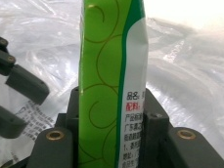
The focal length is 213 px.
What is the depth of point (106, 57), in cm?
6.8
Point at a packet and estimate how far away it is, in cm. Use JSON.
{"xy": [110, 76], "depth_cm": 6.9}
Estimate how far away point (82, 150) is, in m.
0.076
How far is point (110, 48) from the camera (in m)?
0.067
